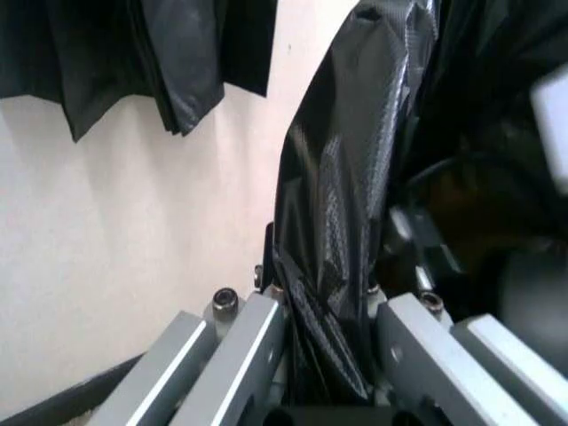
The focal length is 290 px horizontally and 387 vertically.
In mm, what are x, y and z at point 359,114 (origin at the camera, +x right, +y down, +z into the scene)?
(23, -22, 86)

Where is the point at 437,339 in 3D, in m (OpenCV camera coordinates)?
(0.038, 0.023, 0.070)

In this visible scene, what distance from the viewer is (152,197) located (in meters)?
0.398

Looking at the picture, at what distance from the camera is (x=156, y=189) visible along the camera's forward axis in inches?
15.66

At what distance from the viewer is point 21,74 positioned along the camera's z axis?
0.834 ft

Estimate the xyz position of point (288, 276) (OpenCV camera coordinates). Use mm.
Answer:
(2, 16, 96)

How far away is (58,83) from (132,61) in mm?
74

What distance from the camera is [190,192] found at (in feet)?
1.408

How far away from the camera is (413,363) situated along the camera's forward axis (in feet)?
0.238

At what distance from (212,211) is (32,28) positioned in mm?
271

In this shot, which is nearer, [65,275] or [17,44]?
[17,44]

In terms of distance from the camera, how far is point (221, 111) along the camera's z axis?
40.7 cm

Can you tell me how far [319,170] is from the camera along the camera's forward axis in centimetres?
9.0

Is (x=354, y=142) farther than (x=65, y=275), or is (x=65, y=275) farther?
(x=65, y=275)

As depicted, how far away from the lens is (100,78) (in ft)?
0.902

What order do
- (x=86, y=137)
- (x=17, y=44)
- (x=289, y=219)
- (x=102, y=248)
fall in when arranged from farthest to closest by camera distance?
(x=102, y=248), (x=86, y=137), (x=17, y=44), (x=289, y=219)

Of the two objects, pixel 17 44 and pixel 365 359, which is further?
pixel 17 44

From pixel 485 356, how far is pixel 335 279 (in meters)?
0.039

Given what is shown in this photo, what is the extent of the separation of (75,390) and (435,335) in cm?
55.5

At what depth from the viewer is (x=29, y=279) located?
350mm

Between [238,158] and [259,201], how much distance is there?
83 mm

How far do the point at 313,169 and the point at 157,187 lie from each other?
35.6 cm

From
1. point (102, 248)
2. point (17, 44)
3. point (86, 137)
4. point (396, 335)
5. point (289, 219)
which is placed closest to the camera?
point (396, 335)
